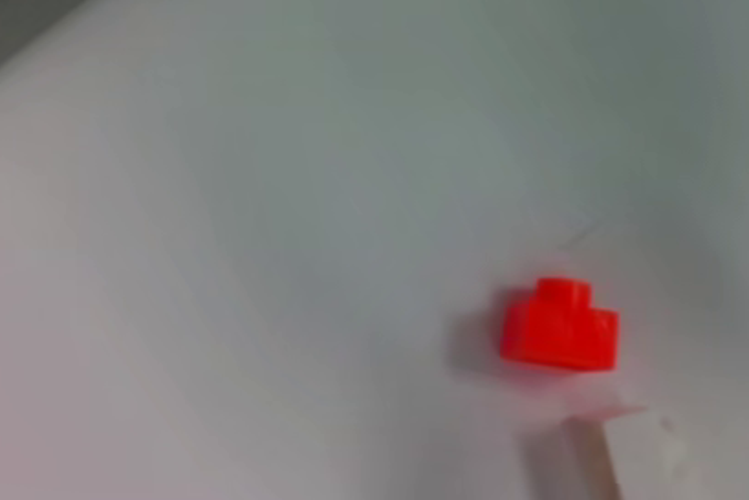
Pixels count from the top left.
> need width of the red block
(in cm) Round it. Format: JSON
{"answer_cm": 2}
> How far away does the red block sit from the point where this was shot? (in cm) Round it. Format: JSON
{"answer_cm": 18}
